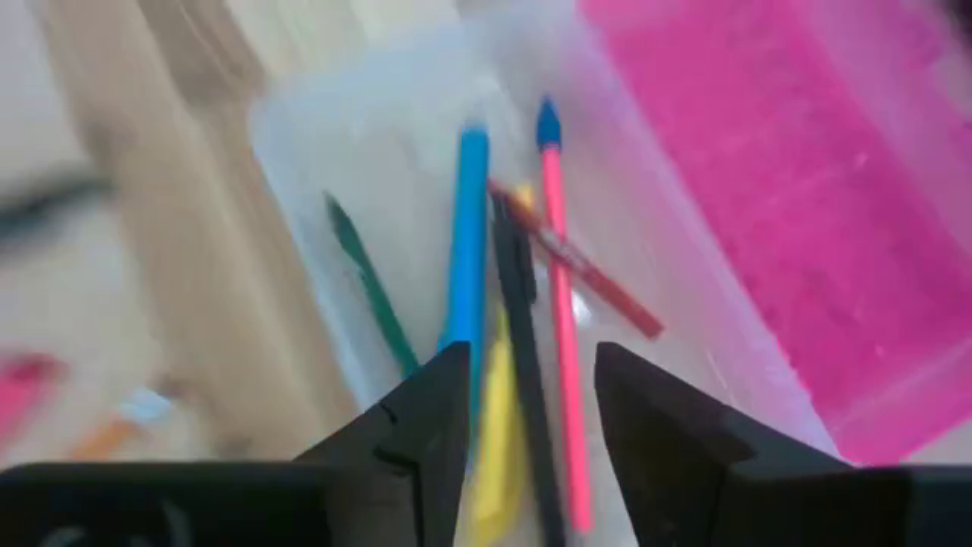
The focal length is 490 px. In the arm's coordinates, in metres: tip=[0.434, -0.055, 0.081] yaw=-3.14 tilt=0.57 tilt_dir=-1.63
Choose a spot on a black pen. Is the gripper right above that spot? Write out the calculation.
Black pen: pixel (518, 335)
Going straight down, the gripper lands at: (506, 369)
Gap right in the image: about 0.005 m
Gap up in the image: about 0.013 m
Image right, in the arm's axes = (cos(yaw), sin(yaw)) = (cos(-3.14), sin(-3.14)) = (-1.000, -0.002)
Image up, in the arm's axes = (-sin(yaw), cos(yaw)) = (0.002, -1.000)
Move = gap right * image right + gap up * image up = 0.005 * (-1.000, -0.002) + 0.013 * (0.002, -1.000) = (-0.005, -0.013) m
New position = tip + move = (0.434, -0.055) + (-0.005, -0.013) = (0.429, -0.068) m
Distance to move = sqrt((-0.005)^2 + (-0.013)^2) = 0.014 m
Lined up (within 0.02 m)? 0.014 < 0.02, so yes
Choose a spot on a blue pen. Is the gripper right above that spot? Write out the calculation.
Blue pen: pixel (465, 228)
Going straight down, the gripper lands at: (506, 369)
Gap right in the image: about -0.016 m
Gap up in the image: about 0.054 m
Image right, in the arm's axes = (cos(yaw), sin(yaw)) = (cos(-3.14), sin(-3.14)) = (-1.000, -0.002)
Image up, in the arm's axes = (-sin(yaw), cos(yaw)) = (0.002, -1.000)
Move = gap right * image right + gap up * image up = -0.016 * (-1.000, -0.002) + 0.054 * (0.002, -1.000) = (0.016, -0.054) m
New position = tip + move = (0.434, -0.055) + (0.016, -0.054) = (0.450, -0.109) m
Distance to move = sqrt(0.016^2 + (-0.054)^2) = 0.056 m
Lined up (within 0.02 m)? 0.056 >= 0.02, so no
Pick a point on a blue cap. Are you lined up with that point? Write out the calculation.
Blue cap: pixel (549, 125)
Going straight down, the gripper lands at: (506, 369)
Gap right in the image: about 0.018 m
Gap up in the image: about 0.100 m
Image right, in the arm's axes = (cos(yaw), sin(yaw)) = (cos(-3.14), sin(-3.14)) = (-1.000, -0.002)
Image up, in the arm's axes = (-sin(yaw), cos(yaw)) = (0.002, -1.000)
Move = gap right * image right + gap up * image up = 0.018 * (-1.000, -0.002) + 0.100 * (0.002, -1.000) = (-0.018, -0.100) m
New position = tip + move = (0.434, -0.055) + (-0.018, -0.100) = (0.416, -0.155) m
Distance to move = sqrt((-0.018)^2 + (-0.100)^2) = 0.102 m
Lined up (within 0.02 m)? 0.102 >= 0.02, so no
